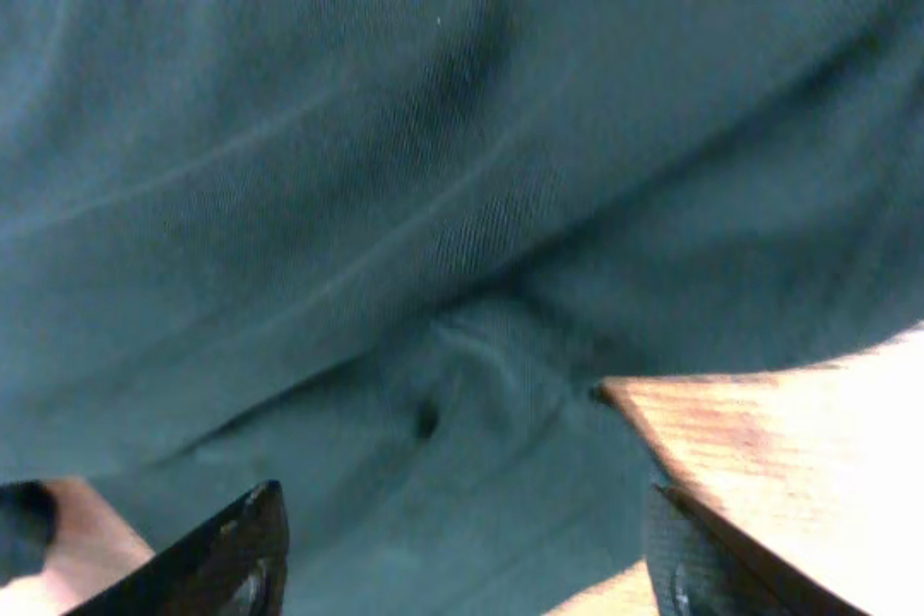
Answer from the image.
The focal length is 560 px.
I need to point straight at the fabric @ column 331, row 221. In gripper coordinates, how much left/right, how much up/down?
It's 0.039m to the left and 0.031m up in the gripper's frame.
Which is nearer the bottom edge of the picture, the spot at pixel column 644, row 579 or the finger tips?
The spot at pixel column 644, row 579 is nearer the bottom of the picture than the finger tips.
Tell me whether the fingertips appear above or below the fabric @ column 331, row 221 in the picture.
In the picture, the fingertips are below the fabric @ column 331, row 221.
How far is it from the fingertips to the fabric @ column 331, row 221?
0.086m away.
